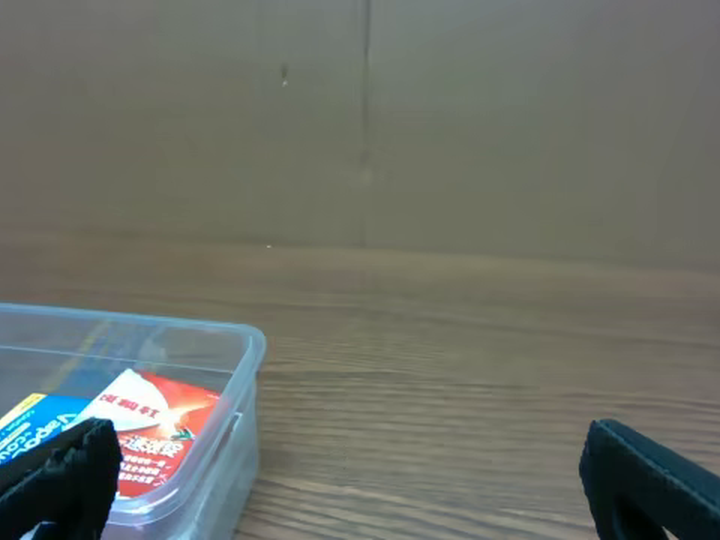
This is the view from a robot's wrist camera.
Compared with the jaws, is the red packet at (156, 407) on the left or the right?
left
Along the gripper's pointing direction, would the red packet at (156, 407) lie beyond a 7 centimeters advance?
Yes
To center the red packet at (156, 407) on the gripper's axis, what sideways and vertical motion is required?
Left: 10.3 centimeters, down: 10.9 centimeters
